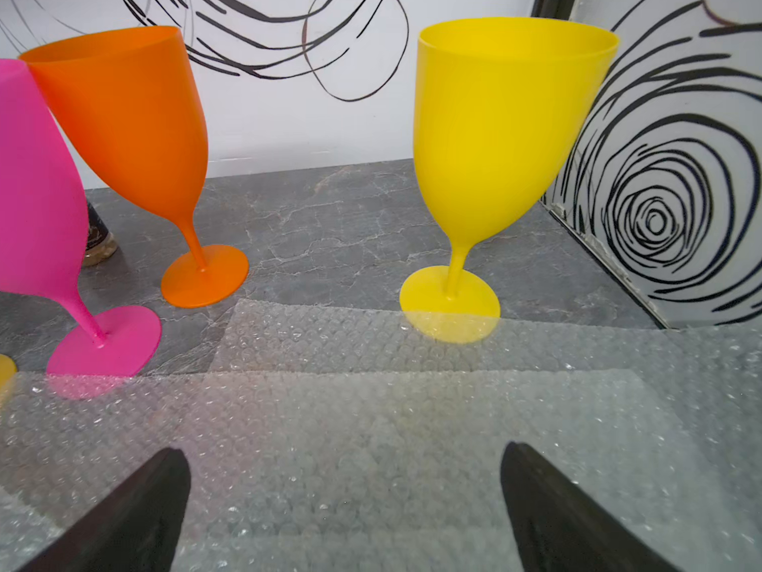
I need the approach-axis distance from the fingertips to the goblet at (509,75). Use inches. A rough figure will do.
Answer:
3
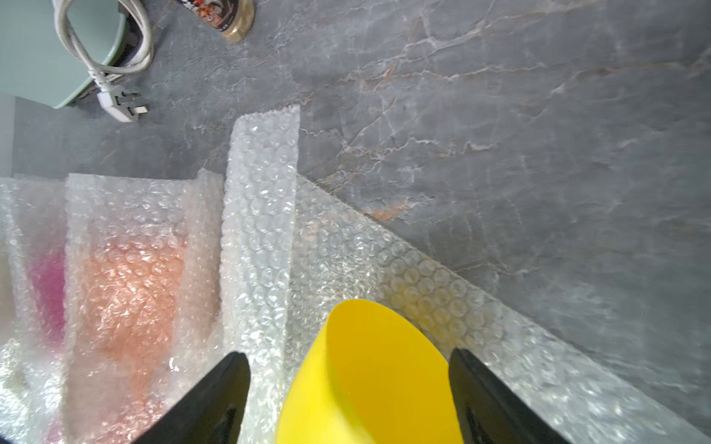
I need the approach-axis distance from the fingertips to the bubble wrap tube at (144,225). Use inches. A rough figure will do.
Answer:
4
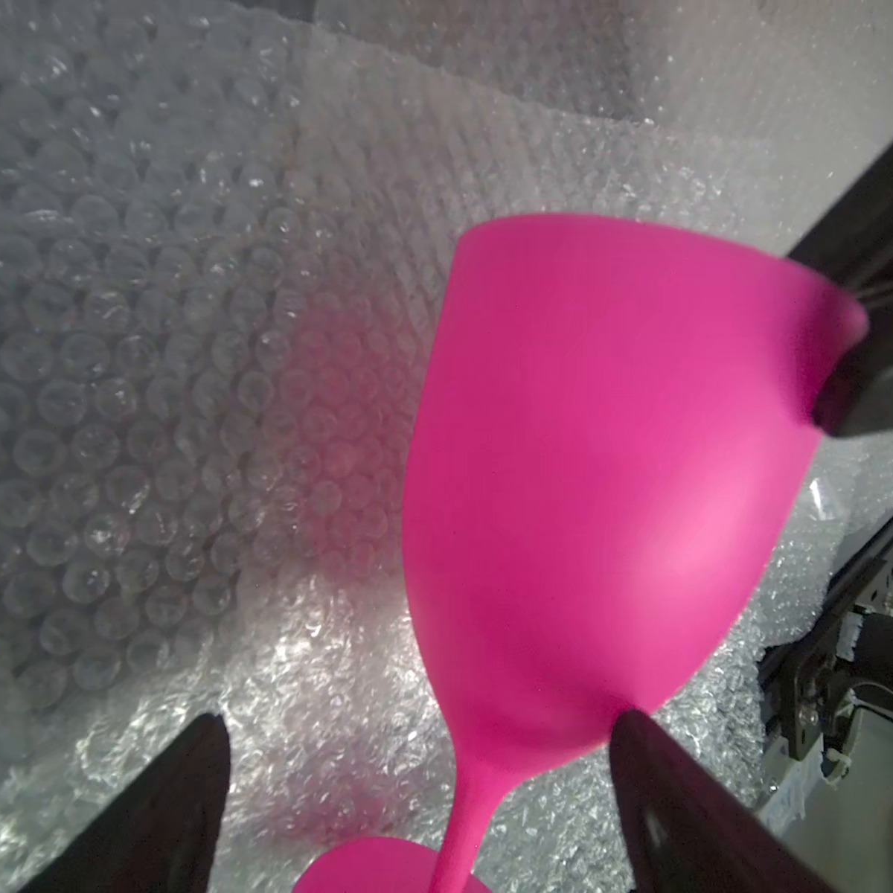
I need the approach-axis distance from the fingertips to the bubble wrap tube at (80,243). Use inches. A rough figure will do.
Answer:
2
